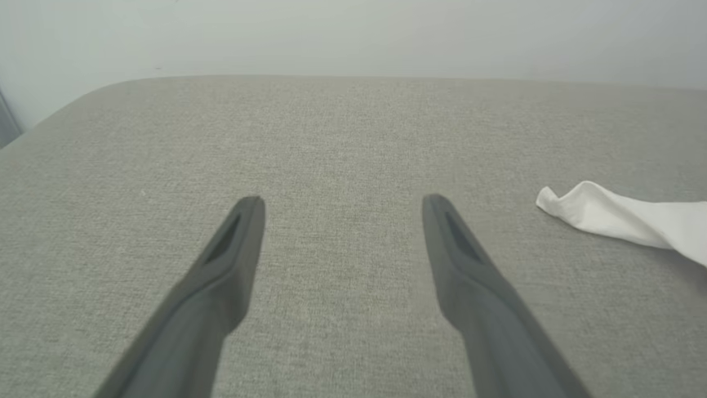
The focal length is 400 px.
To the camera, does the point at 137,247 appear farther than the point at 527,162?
No

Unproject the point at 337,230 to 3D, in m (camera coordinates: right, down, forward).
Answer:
(-0.010, 0.019, 0.248)

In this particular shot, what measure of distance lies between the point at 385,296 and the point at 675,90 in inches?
16.92

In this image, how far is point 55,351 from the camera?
19.8cm

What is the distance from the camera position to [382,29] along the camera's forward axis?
0.613 meters

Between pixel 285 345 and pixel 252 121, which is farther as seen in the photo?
pixel 252 121

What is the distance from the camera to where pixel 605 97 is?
15.67 inches

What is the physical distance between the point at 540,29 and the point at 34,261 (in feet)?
2.196

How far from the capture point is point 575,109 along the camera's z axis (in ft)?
1.227

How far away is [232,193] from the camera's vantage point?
0.914 ft

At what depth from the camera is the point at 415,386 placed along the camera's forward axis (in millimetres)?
182

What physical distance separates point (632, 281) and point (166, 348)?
0.237 metres

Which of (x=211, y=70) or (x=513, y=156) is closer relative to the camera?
(x=513, y=156)

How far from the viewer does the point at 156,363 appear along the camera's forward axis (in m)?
0.065

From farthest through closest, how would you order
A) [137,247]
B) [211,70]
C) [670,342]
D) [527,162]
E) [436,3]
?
1. [211,70]
2. [436,3]
3. [527,162]
4. [137,247]
5. [670,342]

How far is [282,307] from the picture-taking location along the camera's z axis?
0.210 m

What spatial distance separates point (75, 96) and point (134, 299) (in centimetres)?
69.5

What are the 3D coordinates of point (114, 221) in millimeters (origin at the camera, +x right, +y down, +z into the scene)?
(-156, 15, 263)

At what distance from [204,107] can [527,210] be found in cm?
30.9

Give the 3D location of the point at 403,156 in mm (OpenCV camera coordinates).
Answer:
(39, -33, 307)

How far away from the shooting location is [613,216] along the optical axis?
237mm

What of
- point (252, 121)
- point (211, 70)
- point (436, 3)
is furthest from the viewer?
point (211, 70)

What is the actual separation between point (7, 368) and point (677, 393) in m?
0.313
